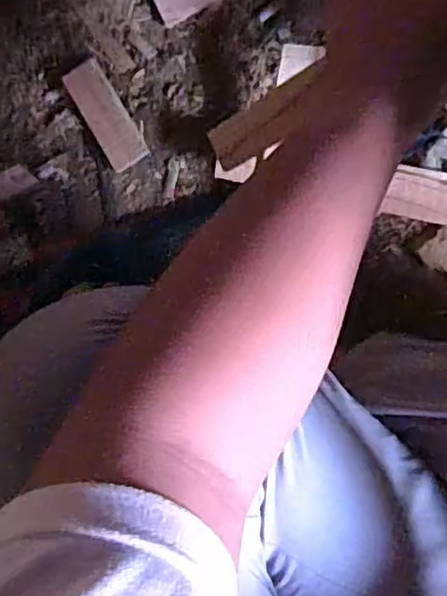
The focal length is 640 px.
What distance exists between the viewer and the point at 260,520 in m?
0.343

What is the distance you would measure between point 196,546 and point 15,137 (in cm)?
45.6

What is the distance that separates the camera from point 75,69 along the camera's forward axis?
0.564 metres

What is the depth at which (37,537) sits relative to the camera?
210 mm

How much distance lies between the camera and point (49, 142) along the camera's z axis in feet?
1.880

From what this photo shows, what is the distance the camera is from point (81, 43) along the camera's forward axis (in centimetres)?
56.7

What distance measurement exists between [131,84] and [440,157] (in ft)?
0.878

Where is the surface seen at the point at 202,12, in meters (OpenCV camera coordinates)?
(-0.020, -0.241, 0.557)

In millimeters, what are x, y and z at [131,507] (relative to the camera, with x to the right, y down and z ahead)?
(-33, 74, 221)

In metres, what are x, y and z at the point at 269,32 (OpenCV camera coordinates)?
(0.036, -0.225, 0.563)

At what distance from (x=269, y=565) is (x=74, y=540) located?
0.588ft

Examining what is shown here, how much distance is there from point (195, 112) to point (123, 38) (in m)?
0.093

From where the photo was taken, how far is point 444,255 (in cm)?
54.9

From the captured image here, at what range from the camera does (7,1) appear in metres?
0.560

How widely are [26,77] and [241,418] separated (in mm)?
433

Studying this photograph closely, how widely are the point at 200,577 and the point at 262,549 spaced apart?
136 mm

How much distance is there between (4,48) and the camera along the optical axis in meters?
0.565

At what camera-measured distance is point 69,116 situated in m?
0.568
